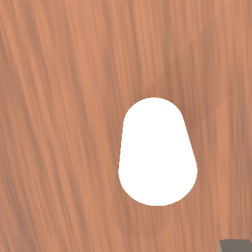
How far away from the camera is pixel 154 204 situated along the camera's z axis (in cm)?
17.6

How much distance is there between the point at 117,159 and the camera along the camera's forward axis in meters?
0.227

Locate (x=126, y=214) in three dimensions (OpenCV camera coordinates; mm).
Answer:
(1, 53, 240)

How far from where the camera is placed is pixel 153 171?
0.170 metres

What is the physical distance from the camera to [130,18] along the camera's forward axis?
0.649ft

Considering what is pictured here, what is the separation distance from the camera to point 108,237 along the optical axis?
0.246m

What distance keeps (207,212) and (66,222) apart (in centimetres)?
8.5

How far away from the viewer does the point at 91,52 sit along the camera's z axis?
20.5cm

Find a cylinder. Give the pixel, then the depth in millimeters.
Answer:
[156,153], 167 millimeters

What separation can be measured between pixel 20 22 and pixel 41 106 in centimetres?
4.5

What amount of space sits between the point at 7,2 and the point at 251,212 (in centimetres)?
17.8

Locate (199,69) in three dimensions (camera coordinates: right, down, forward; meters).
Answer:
(0.038, -0.029, 0.206)

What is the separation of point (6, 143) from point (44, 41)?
0.062m

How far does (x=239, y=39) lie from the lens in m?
0.200

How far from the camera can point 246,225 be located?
24.0cm
